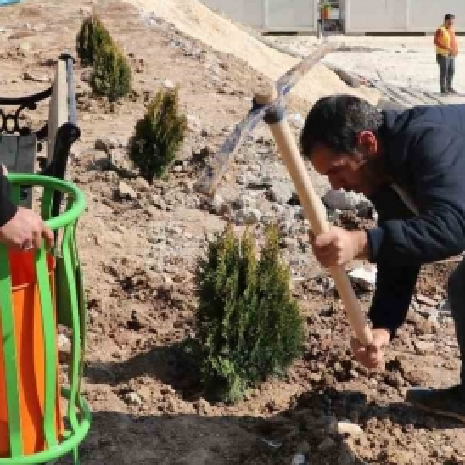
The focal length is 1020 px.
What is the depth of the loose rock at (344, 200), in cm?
677.7
